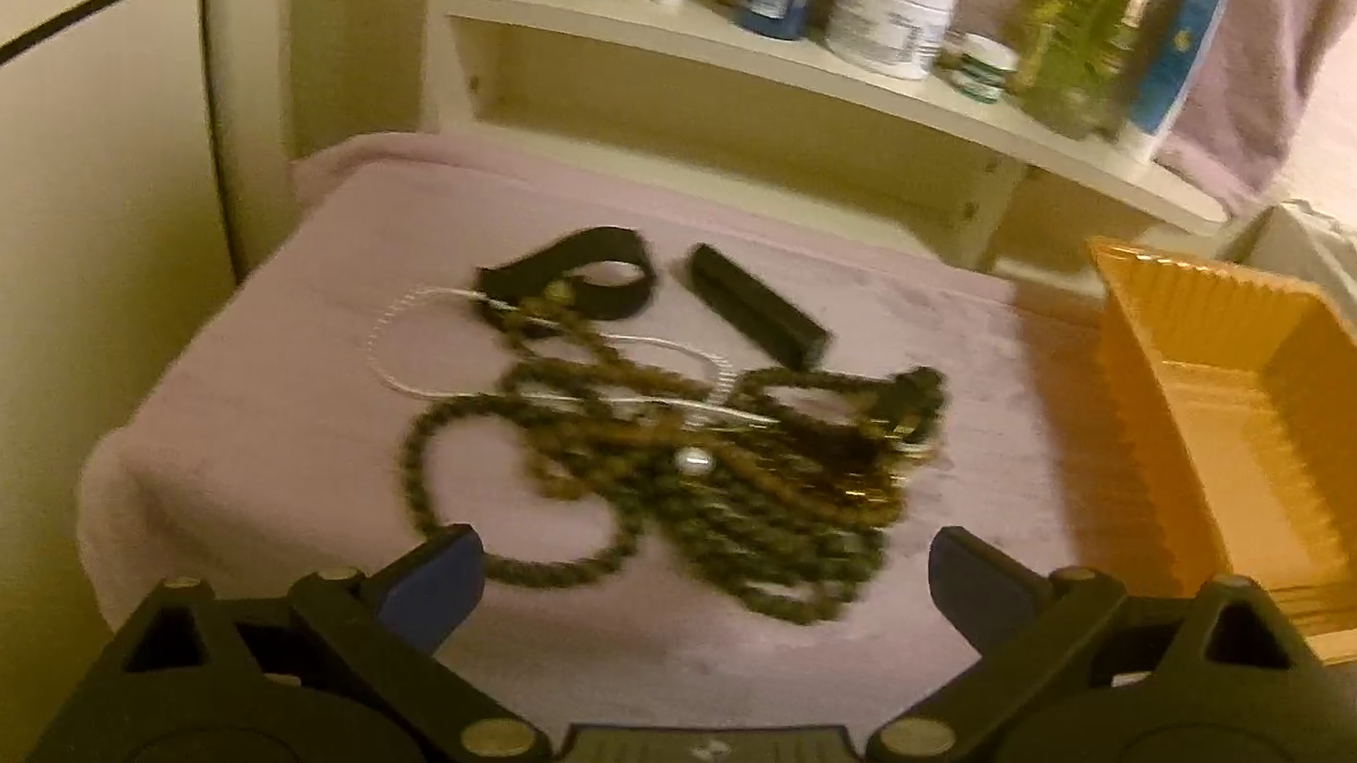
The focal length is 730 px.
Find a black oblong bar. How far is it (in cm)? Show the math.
Location: (762, 318)
Endpoints: (686, 258), (822, 360)
Size in the image = √((822 − 686)² + (360 − 258)²) = 170 px
True size ≈ 7.5 cm
Distance from the camera = focal length × true size / size in the image = 730 × 7.5 / 170 = 32.2 cm
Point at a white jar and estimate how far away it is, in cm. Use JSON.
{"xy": [891, 11], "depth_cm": 32.4}
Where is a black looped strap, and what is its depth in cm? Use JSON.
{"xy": [575, 275], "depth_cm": 30.3}
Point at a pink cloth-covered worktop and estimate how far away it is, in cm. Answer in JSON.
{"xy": [249, 424], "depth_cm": 21.4}
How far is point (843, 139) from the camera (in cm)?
43.8
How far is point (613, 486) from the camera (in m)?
0.230
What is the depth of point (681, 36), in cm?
32.4
